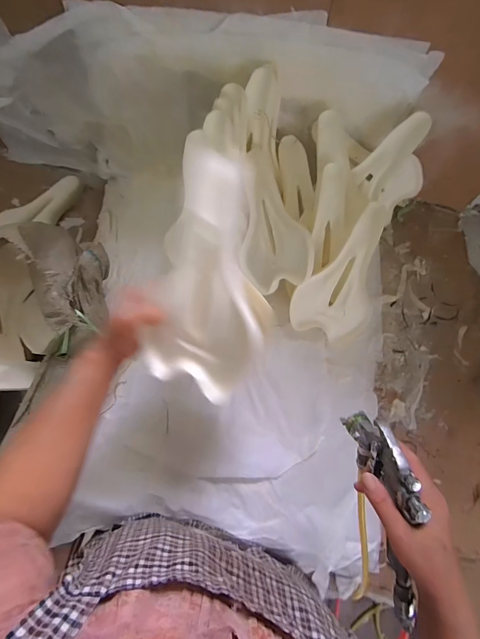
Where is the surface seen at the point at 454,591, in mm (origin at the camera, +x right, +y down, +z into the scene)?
(193, 245, 285)

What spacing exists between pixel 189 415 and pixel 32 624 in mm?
432

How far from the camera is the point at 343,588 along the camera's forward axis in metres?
0.542

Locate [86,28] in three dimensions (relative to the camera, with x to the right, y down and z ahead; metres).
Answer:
(-0.261, -0.496, 0.540)

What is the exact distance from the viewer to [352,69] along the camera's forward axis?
0.530 m

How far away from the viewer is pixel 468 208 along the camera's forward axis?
0.733 m

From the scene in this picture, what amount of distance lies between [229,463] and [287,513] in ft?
0.427

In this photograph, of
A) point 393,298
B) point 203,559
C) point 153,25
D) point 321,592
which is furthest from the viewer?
point 393,298

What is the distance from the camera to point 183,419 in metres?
0.608

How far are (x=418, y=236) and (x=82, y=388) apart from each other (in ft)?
2.420

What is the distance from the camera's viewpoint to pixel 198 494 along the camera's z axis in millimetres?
563

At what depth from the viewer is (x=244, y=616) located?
23.8 centimetres

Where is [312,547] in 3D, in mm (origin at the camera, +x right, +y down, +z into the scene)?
(120, 377, 526)

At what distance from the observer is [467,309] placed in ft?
2.216

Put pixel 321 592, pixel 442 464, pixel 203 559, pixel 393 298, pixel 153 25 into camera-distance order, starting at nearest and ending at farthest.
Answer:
pixel 203 559, pixel 321 592, pixel 153 25, pixel 442 464, pixel 393 298

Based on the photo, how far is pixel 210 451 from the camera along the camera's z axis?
590 millimetres

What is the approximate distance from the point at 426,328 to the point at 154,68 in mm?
712

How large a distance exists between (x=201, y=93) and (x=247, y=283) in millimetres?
453

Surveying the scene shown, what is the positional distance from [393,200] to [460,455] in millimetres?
521

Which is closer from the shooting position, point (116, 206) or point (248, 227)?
point (248, 227)

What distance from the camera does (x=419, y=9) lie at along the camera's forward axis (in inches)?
17.78

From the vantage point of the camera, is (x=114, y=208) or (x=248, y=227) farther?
(x=114, y=208)

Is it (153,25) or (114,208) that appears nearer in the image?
(153,25)
